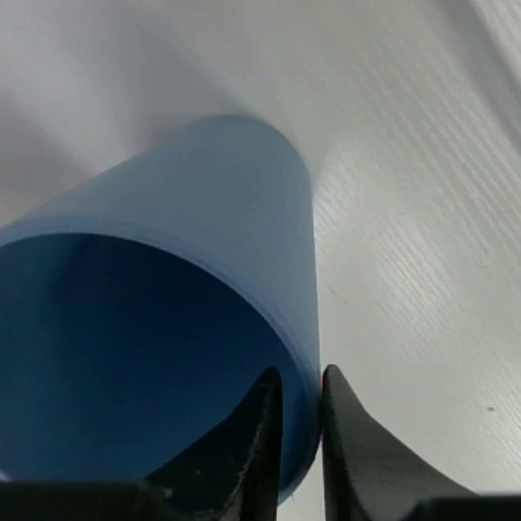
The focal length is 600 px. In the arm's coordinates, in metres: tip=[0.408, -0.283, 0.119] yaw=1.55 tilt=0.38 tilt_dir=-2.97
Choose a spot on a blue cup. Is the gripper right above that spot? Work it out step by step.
Blue cup: at (102, 331)
Where the gripper would land: (297, 378)
Offset right in the image: about -0.063 m
Offset up in the image: about -0.008 m (measured in the arm's xy plane; from this camera angle, the point appears above the landing spot)
Image right, in the arm's axes = (cos(yaw), sin(yaw)) = (cos(1.55), sin(1.55)) = (0.021, 1.000)
Image up, in the arm's axes = (-sin(yaw), cos(yaw)) = (-1.000, 0.021)
Move = offset right * image right + offset up * image up = -0.063 * (0.021, 1.000) + (-0.008) * (-1.000, 0.021) = (0.007, -0.063) m
Goal = tip + move = (0.408, -0.283) + (0.007, -0.063) = (0.415, -0.346) m
Length of the move = sqrt(0.007^2 + (-0.063)^2) = 0.063 m
Lined up (within 0.02 m)? 0.063 >= 0.02, so no
